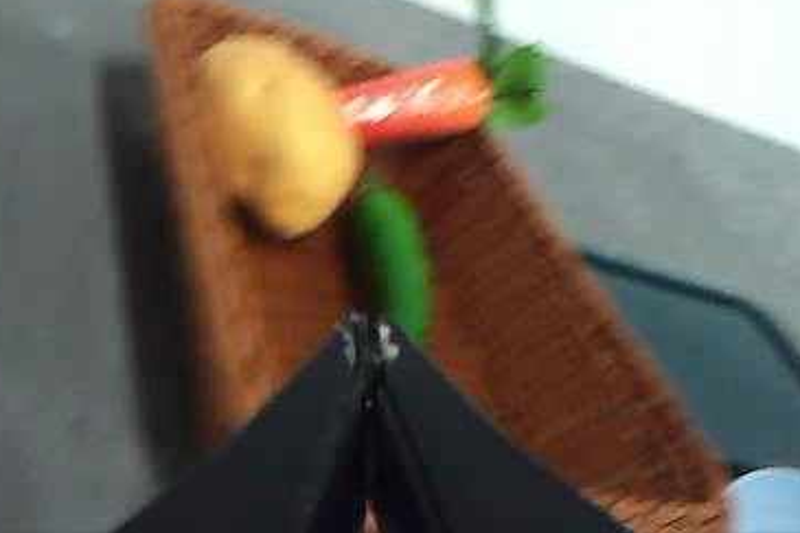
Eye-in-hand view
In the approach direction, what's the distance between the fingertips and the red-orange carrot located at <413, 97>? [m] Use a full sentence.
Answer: The forward distance from the fingertips along the gripper's axis to the red-orange carrot located at <413, 97> is 0.363 m.
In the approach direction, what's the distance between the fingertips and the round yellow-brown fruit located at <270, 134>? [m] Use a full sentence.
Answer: The forward distance from the fingertips along the gripper's axis to the round yellow-brown fruit located at <270, 134> is 0.268 m.
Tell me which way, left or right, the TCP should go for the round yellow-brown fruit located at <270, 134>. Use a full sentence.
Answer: With the gripper as reference, the round yellow-brown fruit located at <270, 134> sits to the left.
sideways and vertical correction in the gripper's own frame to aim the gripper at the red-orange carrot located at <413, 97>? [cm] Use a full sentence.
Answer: To center the red-orange carrot located at <413, 97> on the tool axis, the gripper moves 2.2 cm to the right and 7.8 cm down.
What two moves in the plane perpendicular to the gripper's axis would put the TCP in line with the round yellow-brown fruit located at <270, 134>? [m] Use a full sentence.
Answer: To line the gripper up with the round yellow-brown fruit located at <270, 134> in its own frame, it should move 0.040 m to the left and 0.065 m down.
